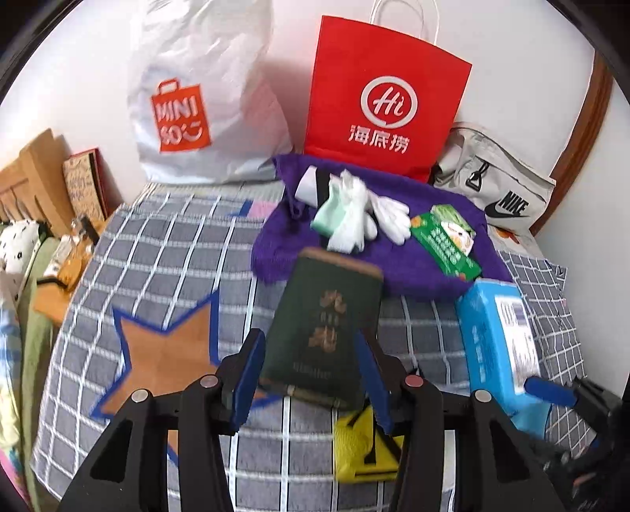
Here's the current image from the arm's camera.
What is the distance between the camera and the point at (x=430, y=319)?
approximately 25.7cm

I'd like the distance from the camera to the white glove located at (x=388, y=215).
approximately 29.3cm

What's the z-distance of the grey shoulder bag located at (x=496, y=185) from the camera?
approximately 33.7cm

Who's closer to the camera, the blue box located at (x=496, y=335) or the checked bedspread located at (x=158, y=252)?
the blue box

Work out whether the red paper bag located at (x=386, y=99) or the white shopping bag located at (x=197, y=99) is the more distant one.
the red paper bag

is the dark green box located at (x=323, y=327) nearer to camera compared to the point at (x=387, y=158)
yep

